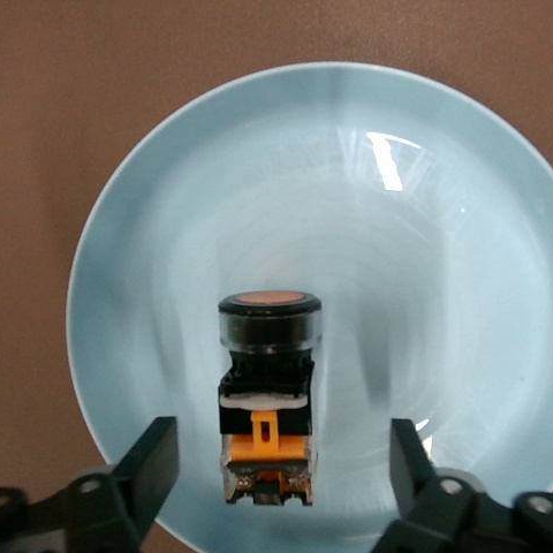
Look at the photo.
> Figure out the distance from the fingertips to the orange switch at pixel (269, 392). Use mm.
Something like 38 millimetres.
